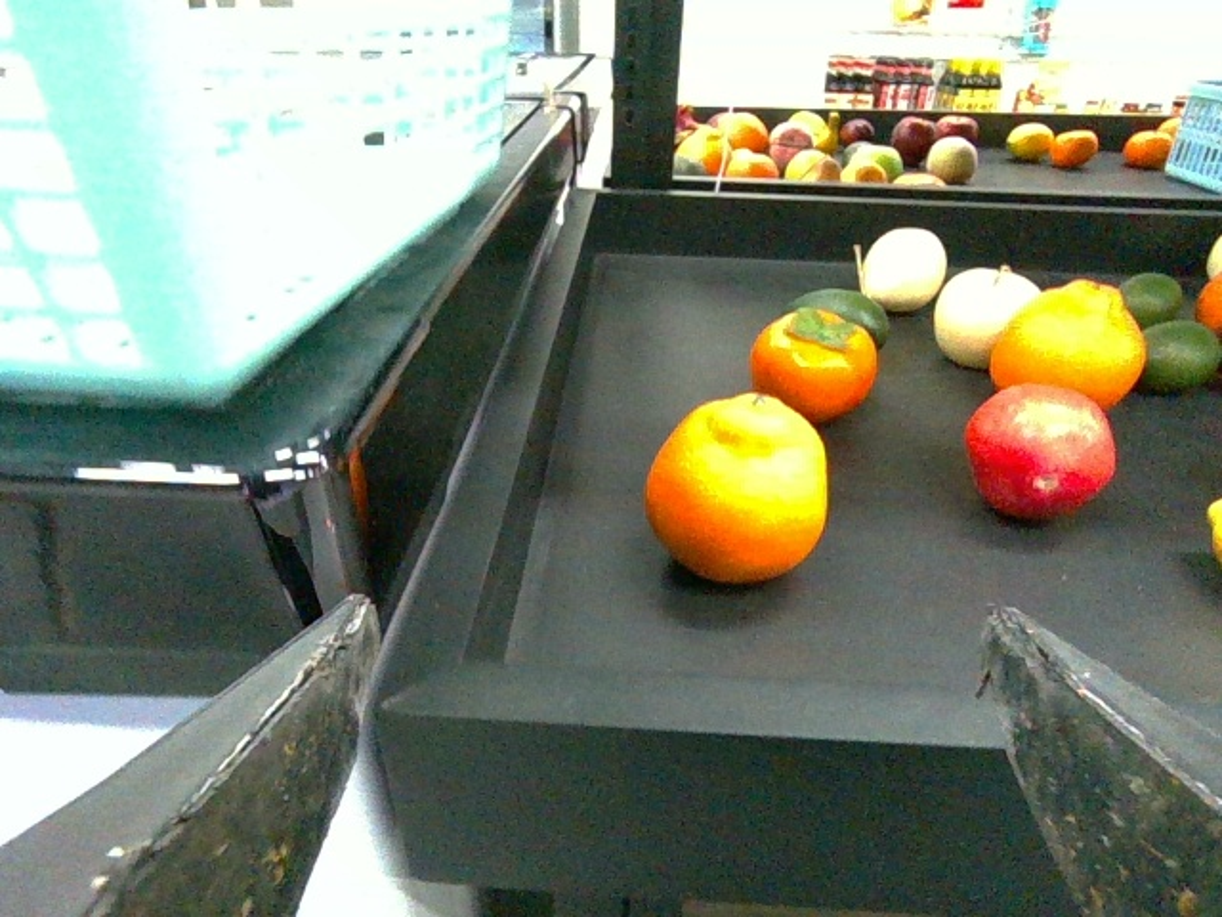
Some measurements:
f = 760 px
The breadth of the orange is about 9 centimetres.
Looking through the camera, the orange is about 35 centimetres away.
